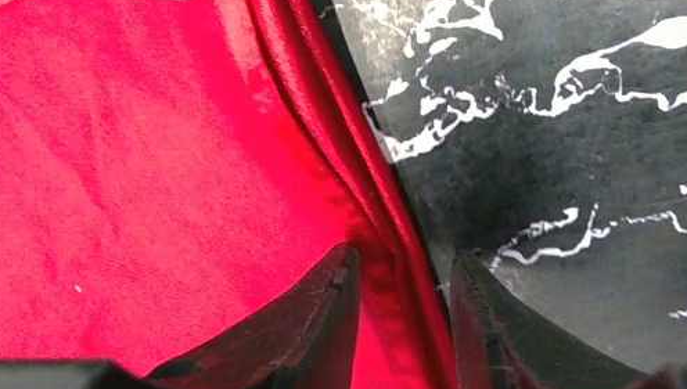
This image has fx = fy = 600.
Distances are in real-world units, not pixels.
What's the straight distance from point [352, 219] over to point [535, 96]?

approx. 0.053 metres

Between point [299, 133] and point [6, 132], what's the distance?

approx. 0.083 metres

Along the viewing direction, how far away is point [6, 132]?

approx. 0.169 metres

